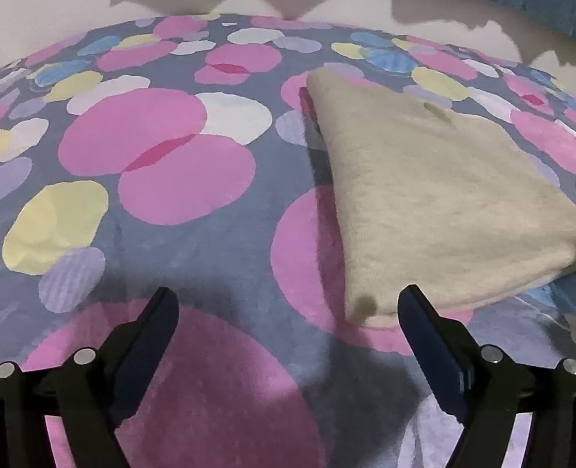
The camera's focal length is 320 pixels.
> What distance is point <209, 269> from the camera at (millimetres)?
174 millimetres
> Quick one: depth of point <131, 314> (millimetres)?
148 millimetres
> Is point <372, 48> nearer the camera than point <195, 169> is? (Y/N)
N
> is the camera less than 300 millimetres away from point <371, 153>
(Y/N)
Y
